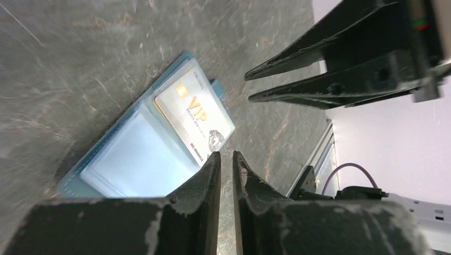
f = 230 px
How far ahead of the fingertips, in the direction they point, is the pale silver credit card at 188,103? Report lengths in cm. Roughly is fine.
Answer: 7 cm
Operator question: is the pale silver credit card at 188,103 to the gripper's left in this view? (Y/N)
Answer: Y
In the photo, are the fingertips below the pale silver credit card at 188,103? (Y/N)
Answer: Y
